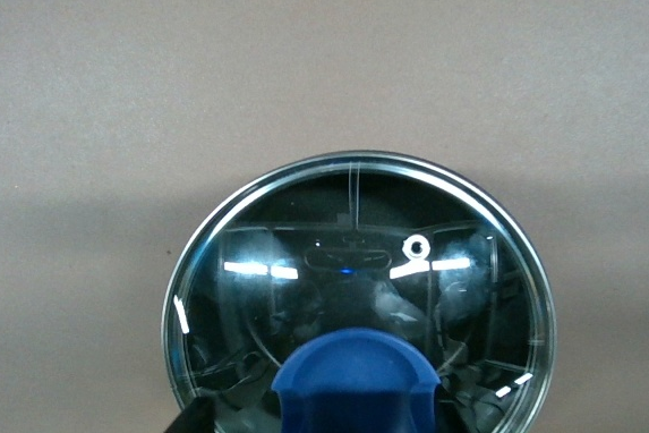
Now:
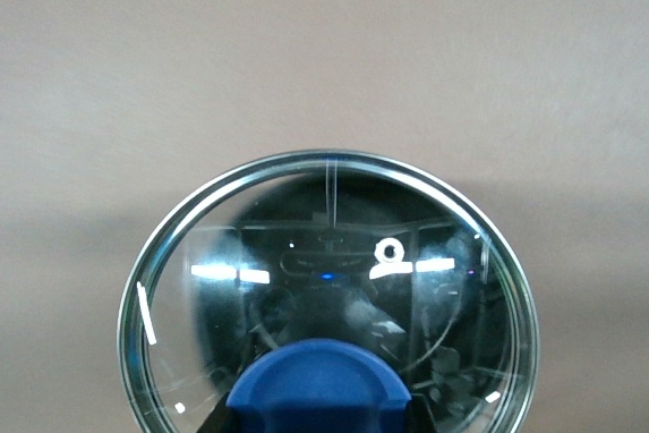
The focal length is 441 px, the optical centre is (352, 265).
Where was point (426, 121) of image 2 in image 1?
[445, 100]
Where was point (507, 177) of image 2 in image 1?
[538, 165]
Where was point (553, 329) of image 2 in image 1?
[585, 338]
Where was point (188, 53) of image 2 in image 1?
[170, 19]
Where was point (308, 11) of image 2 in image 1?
out of view
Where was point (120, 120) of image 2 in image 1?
[93, 98]
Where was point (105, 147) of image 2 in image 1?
[76, 129]
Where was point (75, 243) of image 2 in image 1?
[45, 238]
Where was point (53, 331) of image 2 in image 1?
[23, 337]
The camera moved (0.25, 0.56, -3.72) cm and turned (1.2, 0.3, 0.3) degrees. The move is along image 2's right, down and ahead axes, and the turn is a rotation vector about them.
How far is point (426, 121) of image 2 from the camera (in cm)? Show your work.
Match in image 1: (445, 100)
Lens distortion: small
Corrected for the turn = (445, 100) rotated by (-1.2, -0.3, -0.3) degrees = (441, 110)
Disparity in x = 441 - 426 = 15 px
Pixels from centre = 441 - 352 = 89 px
Depth = (focal length * move right - pixels from centre * move ahead) / disparity = (441 * 0.25 - 89 * (-3.72)) / 15 = (110.25 - (-331.08)) / 15 = 441.33 / 15 = 29.4 cm
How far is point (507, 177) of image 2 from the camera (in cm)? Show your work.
Match in image 1: (538, 165)
Lens distortion: small
Corrected for the turn = (538, 165) rotated by (-1.2, -0.3, -0.3) degrees = (534, 174)
Disparity in x = 534 - 507 = 27 px
Pixels from centre = 534 - 352 = 182 px
Depth = (focal length * move right - pixels from centre * move ahead) / disparity = (441 * 0.25 - 182 * (-3.72)) / 27 = (110.25 - (-677.04)) / 27 = 787.29 / 27 = 29.2 cm
